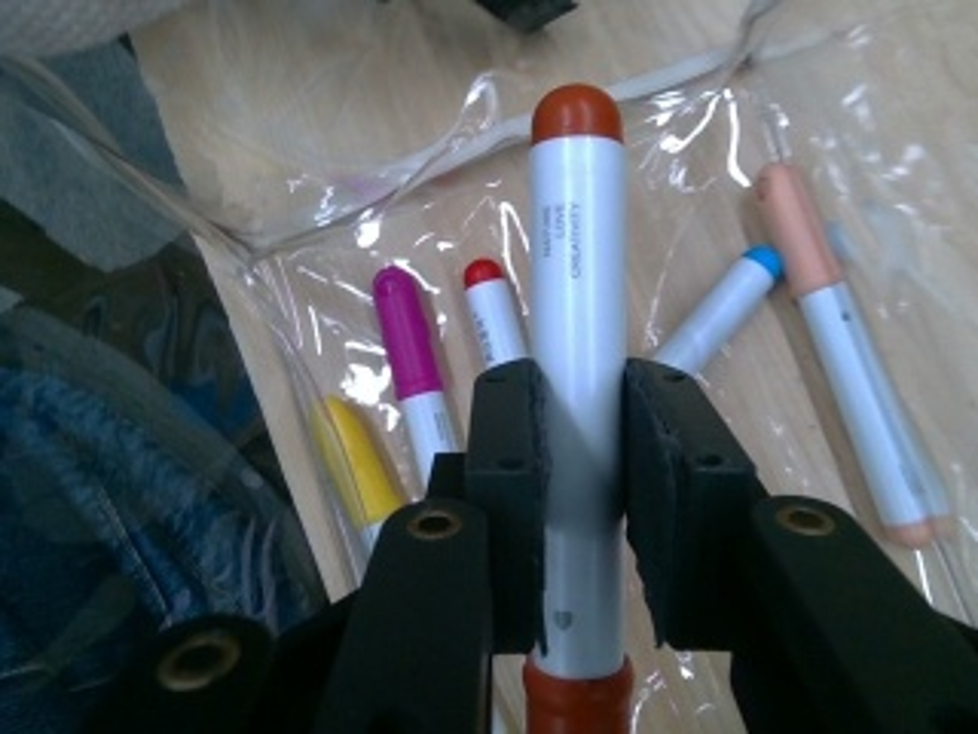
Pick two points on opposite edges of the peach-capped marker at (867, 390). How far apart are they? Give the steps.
Real size ≈ 13.3 cm
Endpoints: (778, 164), (928, 542)
Size in the image = √((928 − 778)² + (542 − 164)²) = 407 px
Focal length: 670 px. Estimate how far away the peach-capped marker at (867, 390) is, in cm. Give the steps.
Distance from the camera = focal length × real size / size in the image = 670 × 13.3 / 407 = 21.9 cm
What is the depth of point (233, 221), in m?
0.250
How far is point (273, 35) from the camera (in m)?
0.258
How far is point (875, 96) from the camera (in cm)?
24.1
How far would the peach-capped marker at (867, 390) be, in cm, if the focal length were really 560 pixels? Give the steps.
Distance from the camera = focal length × real size / size in the image = 560 × 13.3 / 407 = 18.3 cm
